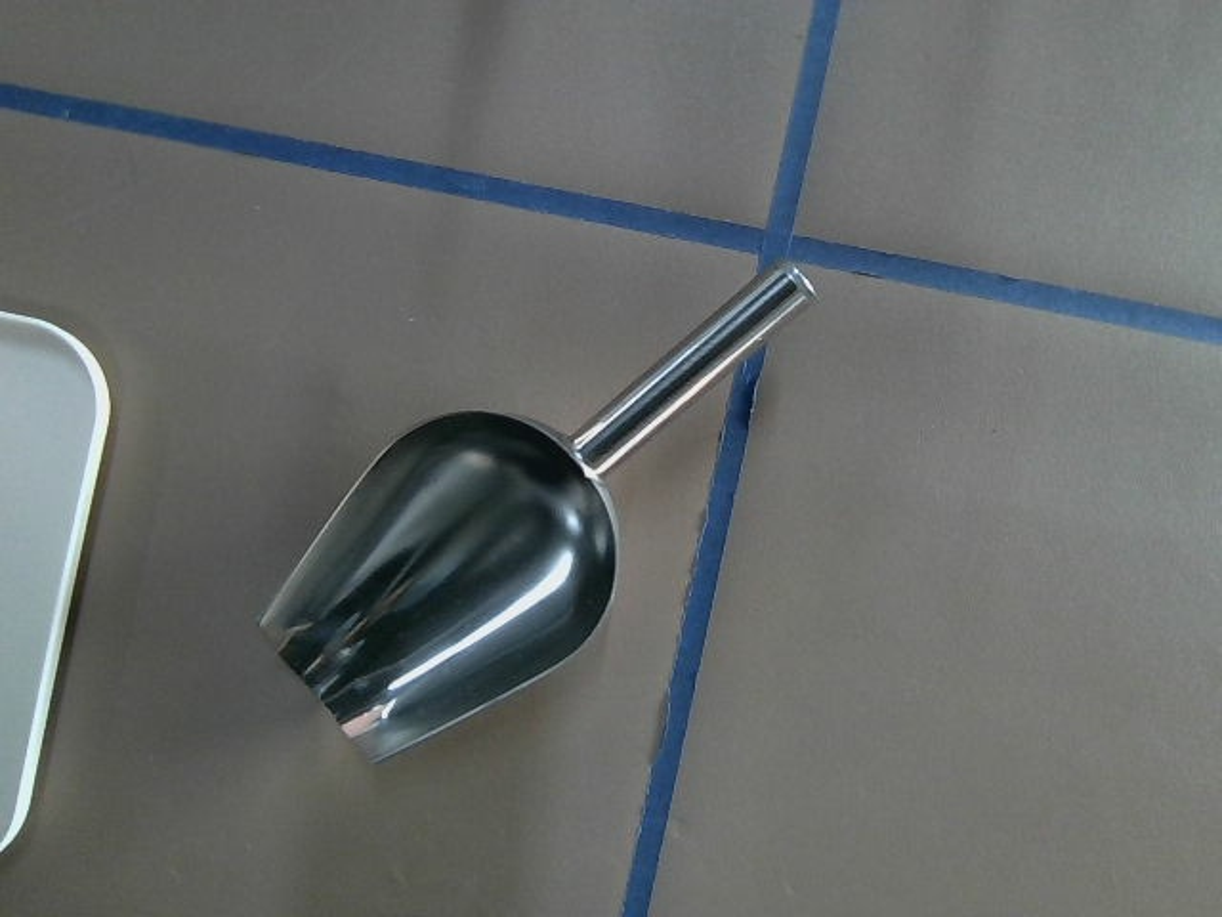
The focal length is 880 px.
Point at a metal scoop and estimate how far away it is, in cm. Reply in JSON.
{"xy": [461, 572], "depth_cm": 31.7}
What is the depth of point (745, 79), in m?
0.343
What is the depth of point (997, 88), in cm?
33.9
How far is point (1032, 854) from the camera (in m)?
0.339
